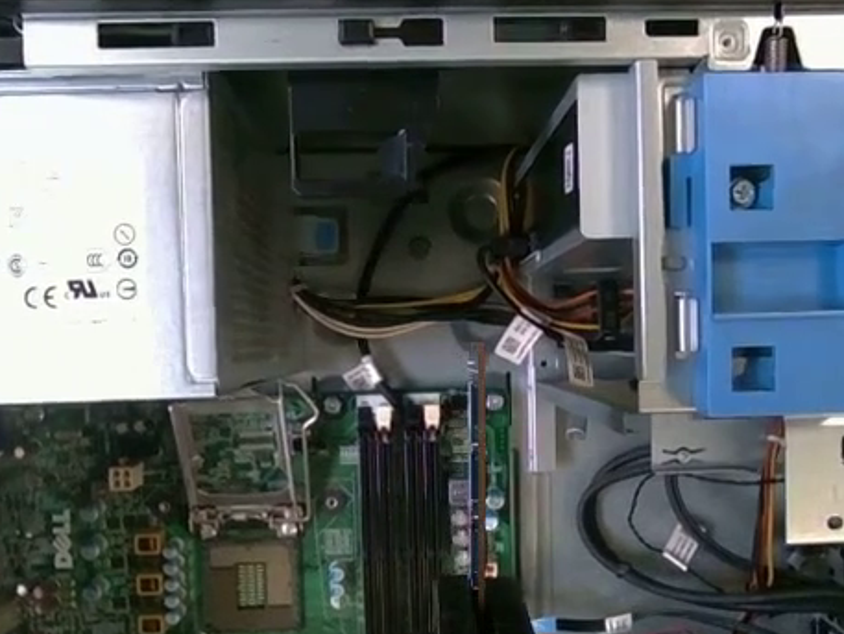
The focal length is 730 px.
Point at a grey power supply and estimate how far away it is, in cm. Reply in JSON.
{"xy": [12, 235], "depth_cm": 18.0}
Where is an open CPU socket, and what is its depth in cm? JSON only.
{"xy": [244, 581], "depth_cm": 32.8}
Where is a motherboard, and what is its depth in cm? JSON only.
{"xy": [78, 551], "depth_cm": 32.6}
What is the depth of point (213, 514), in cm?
32.2
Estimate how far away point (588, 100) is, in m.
0.18
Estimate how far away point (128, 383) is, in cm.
18.2
